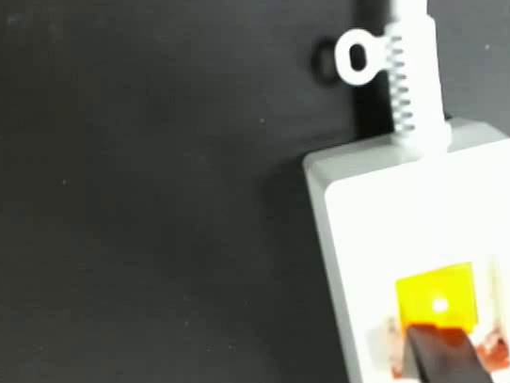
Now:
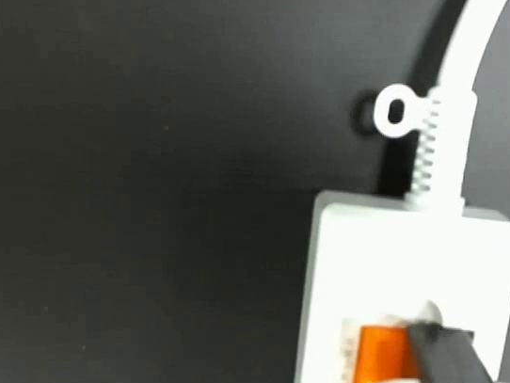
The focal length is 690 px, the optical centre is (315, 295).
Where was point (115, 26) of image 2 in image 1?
[191, 30]
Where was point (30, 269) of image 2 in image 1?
[164, 289]
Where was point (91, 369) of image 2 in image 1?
[242, 362]
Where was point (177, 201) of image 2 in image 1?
[289, 186]
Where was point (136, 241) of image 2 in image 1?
[259, 234]
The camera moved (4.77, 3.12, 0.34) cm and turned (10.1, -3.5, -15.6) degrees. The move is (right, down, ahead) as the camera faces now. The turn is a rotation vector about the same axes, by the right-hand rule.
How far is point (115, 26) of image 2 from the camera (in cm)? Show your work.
Match in image 1: (191, 30)
Lens distortion: small
Corrected for the turn = (191, 30) rotated by (-10.1, 3.5, 15.6) degrees = (294, 146)
Shift in x = 294 - 115 = 179 px
Pixels from centre = 294 - 315 = -21 px
Depth = (focal length · move right - pixels from centre · move ahead) / shift = (690 · 4.77 - (-21) · 0.34) / 179 = (3291.3 - (-7.14)) / 179 = 3298.44 / 179 = 18.4 cm
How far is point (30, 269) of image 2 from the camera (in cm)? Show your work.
Match in image 1: (164, 289)
Lens distortion: small
Corrected for the turn = (164, 289) rotated by (-10.1, 3.5, 15.6) degrees = (197, 375)
Shift in x = 197 - 30 = 167 px
Pixels from centre = 197 - 315 = -118 px
Depth = (focal length · move right - pixels from centre · move ahead) / shift = (690 · 4.77 - (-118) · 0.34) / 167 = (3291.3 - (-40.12)) / 167 = 3331.42 / 167 = 19.9 cm
